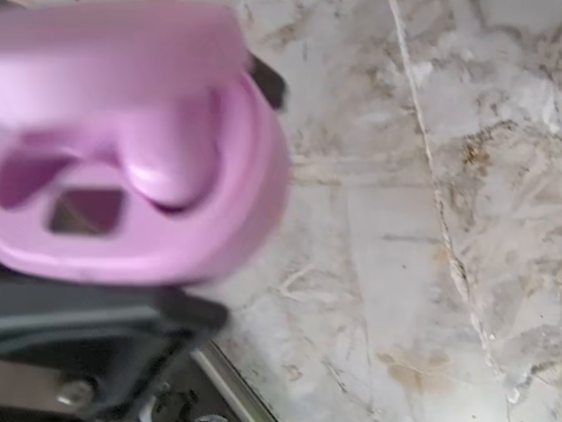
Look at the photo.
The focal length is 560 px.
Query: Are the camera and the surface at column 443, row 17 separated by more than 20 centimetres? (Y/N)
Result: Y
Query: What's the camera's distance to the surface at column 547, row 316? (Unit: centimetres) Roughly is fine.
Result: 30 centimetres
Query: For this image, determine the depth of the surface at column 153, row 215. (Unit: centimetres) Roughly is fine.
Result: 10 centimetres
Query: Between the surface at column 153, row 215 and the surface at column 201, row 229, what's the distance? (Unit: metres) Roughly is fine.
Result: 0.01 metres
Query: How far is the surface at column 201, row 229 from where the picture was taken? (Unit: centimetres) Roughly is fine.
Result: 9 centimetres
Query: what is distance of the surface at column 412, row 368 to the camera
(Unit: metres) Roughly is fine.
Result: 0.37 metres
